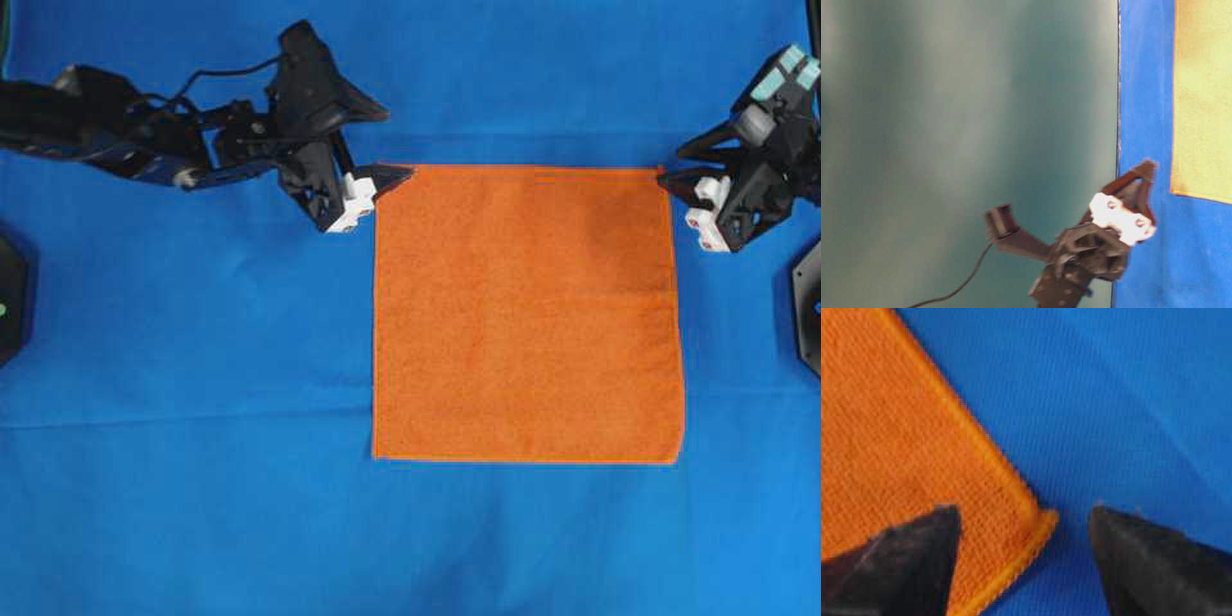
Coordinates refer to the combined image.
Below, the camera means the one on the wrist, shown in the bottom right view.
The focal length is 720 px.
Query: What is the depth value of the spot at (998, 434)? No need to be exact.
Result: 20cm
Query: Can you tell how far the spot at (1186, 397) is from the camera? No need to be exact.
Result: 20cm
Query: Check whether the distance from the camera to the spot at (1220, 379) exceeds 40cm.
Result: No
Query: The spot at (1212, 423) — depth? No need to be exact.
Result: 19cm
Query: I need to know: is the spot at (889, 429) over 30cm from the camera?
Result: No
